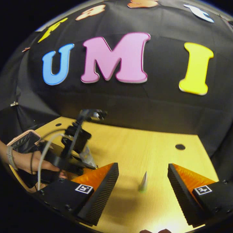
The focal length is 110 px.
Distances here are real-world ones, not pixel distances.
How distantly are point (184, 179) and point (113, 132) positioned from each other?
573 millimetres

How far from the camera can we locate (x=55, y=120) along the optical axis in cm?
86.0

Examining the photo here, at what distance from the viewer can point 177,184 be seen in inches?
2.86

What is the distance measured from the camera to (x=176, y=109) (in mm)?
460

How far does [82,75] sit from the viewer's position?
53.6cm

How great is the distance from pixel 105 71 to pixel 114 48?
150mm

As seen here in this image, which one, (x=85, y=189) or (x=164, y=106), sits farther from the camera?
(x=164, y=106)

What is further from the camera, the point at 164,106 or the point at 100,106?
the point at 100,106

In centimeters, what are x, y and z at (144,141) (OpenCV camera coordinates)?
(14.7, 15.0, 52.0)

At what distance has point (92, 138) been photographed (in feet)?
1.930

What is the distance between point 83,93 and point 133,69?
34.1 cm

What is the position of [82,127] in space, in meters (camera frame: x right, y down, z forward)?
(-0.244, 0.087, 0.714)

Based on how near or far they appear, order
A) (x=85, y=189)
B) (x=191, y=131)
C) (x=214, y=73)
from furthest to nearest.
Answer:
(x=191, y=131) → (x=214, y=73) → (x=85, y=189)

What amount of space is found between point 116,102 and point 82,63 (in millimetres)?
331

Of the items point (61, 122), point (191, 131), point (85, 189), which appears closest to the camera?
point (85, 189)

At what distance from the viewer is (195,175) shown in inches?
2.89

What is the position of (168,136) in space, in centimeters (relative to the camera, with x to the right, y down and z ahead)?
(29.3, 13.5, 53.1)

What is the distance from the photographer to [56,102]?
0.761 meters

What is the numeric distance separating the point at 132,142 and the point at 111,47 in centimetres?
56.7

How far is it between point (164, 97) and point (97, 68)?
15.23 inches

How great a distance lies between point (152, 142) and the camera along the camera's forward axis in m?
0.499

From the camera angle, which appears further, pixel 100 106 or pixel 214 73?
pixel 100 106

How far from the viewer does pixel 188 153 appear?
1.208 feet
